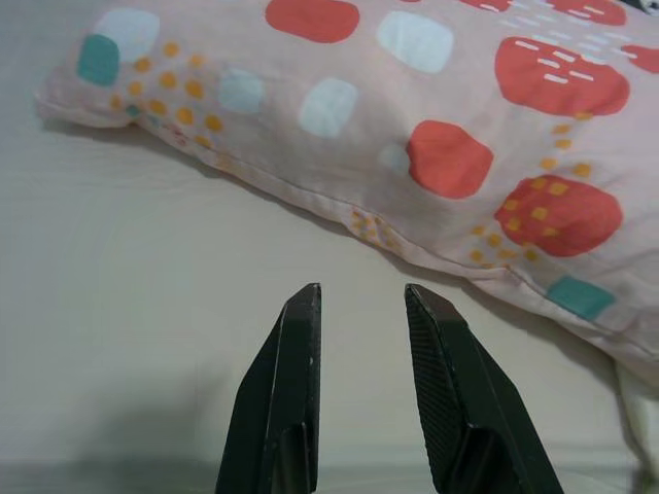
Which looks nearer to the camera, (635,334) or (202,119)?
(635,334)

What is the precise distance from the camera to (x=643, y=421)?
0.311 metres

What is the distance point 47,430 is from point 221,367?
12.0cm

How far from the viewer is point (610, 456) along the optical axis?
1.036 ft

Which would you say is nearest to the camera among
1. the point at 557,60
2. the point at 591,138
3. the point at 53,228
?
the point at 591,138

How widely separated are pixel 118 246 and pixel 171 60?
162 mm

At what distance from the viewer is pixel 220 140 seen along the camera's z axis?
347mm

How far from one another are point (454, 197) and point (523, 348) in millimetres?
146

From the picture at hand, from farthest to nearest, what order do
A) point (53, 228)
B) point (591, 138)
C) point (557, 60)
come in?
point (53, 228)
point (557, 60)
point (591, 138)

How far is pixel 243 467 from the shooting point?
0.061 metres

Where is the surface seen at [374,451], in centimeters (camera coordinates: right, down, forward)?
(3.3, 14.7, 29.0)

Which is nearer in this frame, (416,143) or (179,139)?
(416,143)

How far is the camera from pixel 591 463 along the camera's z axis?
313 millimetres

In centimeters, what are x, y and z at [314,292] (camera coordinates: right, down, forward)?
(-0.3, 1.2, 10.1)

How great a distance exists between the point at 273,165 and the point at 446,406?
29.2cm

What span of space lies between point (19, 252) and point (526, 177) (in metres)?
0.408

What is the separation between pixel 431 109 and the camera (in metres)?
0.290

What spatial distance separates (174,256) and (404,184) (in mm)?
201

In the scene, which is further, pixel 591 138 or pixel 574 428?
pixel 574 428

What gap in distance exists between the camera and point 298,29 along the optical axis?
319 mm

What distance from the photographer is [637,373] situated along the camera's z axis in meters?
0.309

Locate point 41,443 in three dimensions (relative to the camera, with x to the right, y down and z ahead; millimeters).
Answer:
(-192, 135, 279)

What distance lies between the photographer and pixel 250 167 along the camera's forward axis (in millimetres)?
356
